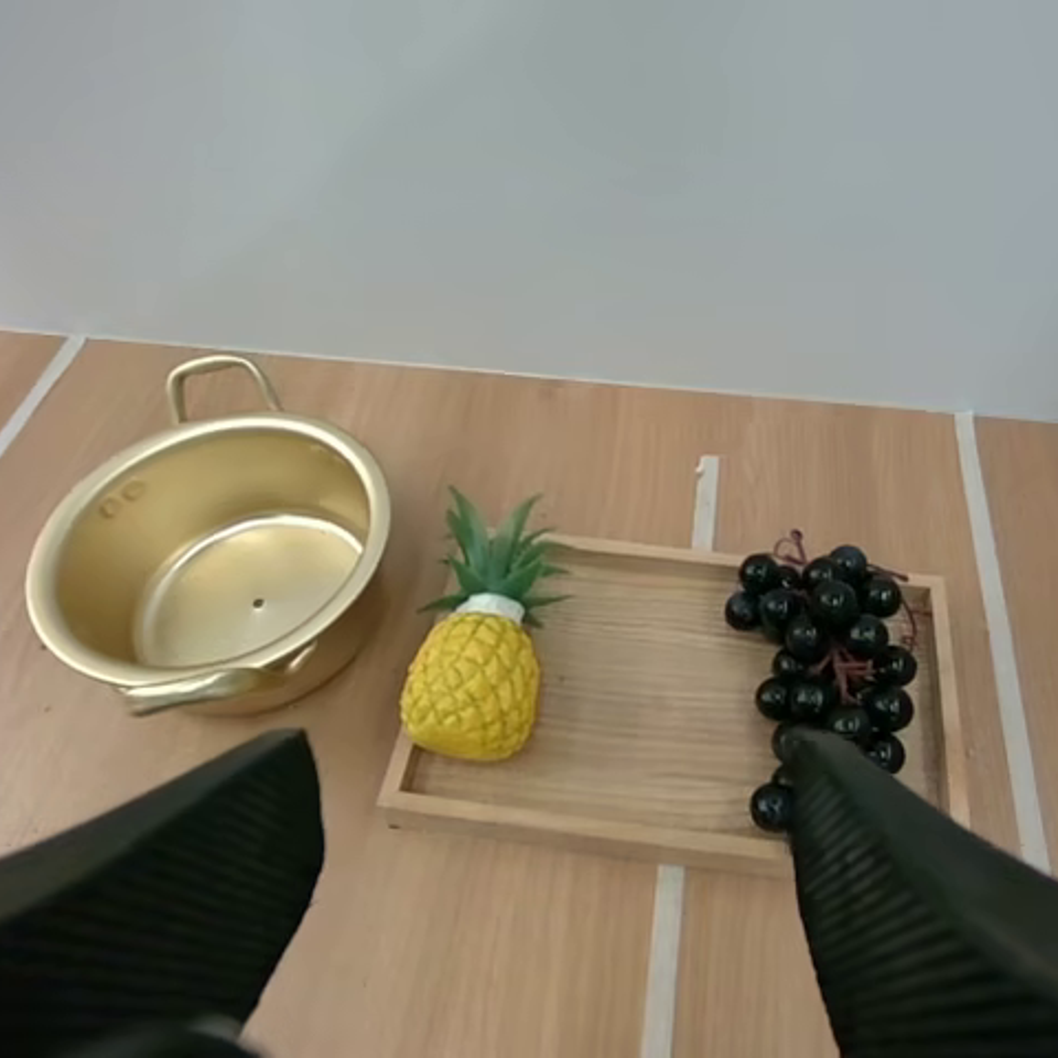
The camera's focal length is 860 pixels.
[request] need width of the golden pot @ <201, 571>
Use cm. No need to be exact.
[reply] roughly 16 cm
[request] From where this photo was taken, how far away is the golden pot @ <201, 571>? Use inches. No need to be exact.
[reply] roughly 18 in
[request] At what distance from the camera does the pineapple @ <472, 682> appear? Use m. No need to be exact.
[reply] roughly 0.37 m
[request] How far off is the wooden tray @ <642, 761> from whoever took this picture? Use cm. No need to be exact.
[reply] roughly 41 cm
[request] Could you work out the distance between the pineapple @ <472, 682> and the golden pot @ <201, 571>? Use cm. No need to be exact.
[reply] roughly 20 cm
